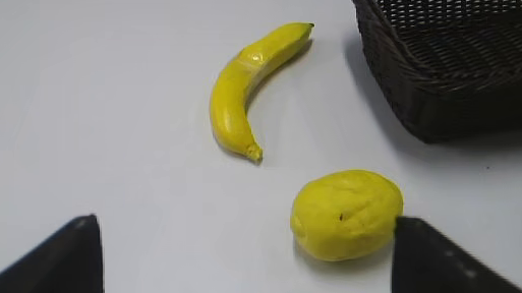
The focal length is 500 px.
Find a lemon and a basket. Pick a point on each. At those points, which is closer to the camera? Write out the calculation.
Lemon: pixel (347, 216), depth ≈ 35.5 cm
Basket: pixel (459, 42), depth ≈ 54.9 cm
Compare the depths: 35.5 < 54.9
Closer: lemon
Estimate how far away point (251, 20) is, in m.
0.606
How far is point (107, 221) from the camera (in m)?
0.423
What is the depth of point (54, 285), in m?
0.094
